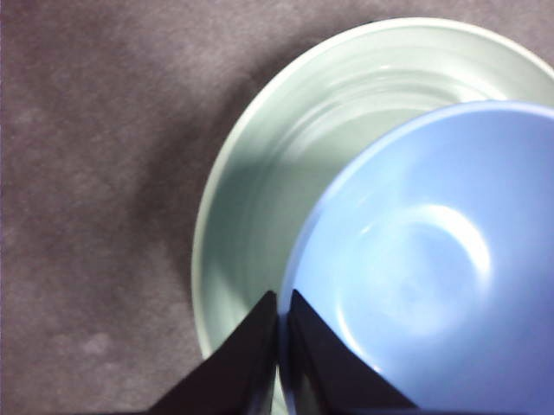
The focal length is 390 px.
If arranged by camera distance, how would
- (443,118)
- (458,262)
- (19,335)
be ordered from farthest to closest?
(458,262), (19,335), (443,118)

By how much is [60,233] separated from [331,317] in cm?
10.8

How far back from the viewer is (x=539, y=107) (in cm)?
11.8

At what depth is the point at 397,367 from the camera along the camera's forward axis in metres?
0.160

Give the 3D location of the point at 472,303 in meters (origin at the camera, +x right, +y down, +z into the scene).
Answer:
(0.081, 0.041, 0.170)

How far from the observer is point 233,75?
168mm

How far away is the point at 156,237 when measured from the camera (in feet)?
0.519

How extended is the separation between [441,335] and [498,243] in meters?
0.046

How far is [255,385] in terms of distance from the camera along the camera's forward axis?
3.17 inches

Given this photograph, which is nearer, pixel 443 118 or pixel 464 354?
pixel 443 118

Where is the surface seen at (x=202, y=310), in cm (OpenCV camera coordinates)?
(-2.8, 3.6, 13.8)

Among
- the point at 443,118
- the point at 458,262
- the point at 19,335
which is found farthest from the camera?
the point at 458,262

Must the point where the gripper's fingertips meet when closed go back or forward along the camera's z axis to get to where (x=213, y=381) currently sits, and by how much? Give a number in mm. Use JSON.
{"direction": "back", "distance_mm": 48}

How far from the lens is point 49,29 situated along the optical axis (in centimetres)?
15.2

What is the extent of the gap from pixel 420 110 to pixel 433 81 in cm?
1.3

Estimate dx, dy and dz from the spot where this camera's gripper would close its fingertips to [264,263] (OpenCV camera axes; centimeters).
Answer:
(-0.9, -0.7, 3.6)

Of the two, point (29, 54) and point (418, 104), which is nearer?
point (29, 54)

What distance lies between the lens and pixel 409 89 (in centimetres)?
17.6

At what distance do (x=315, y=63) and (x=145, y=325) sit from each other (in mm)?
122

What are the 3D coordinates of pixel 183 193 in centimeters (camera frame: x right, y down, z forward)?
(-4.1, -0.6, 16.1)

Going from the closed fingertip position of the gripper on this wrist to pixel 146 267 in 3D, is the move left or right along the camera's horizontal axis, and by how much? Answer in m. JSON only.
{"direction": "left", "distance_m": 0.055}

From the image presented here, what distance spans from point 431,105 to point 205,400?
0.524 feet

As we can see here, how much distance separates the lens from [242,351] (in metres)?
0.085

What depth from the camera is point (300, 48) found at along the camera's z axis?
0.176 metres

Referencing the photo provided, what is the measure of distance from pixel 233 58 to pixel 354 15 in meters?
0.061

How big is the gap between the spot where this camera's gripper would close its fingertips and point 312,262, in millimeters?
23
